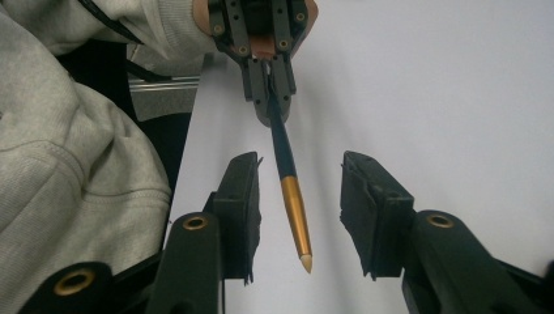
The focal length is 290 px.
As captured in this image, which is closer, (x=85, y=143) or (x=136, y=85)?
(x=85, y=143)

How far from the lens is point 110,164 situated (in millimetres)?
294

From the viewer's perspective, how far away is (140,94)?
56.08 inches

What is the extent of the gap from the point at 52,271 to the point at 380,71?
0.37 meters

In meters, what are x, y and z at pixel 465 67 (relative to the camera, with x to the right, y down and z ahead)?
(0.221, -0.104, 0.329)

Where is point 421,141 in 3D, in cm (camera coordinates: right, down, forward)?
(13.8, -1.4, 26.9)

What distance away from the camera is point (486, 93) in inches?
11.94

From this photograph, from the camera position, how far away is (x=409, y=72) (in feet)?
1.08

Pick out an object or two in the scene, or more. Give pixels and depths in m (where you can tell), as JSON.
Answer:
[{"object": "tabletop", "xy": [425, 98], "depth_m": 0.302}, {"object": "pen", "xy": [290, 196]}]

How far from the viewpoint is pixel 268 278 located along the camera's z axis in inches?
8.05

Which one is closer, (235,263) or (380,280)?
(235,263)

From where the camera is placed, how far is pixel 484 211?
226 mm

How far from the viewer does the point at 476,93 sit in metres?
0.30

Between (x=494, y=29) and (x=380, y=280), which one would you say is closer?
(x=380, y=280)

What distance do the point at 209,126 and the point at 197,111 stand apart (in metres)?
0.03

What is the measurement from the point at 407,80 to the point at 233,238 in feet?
1.03

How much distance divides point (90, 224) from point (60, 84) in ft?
0.45

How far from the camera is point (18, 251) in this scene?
0.19m
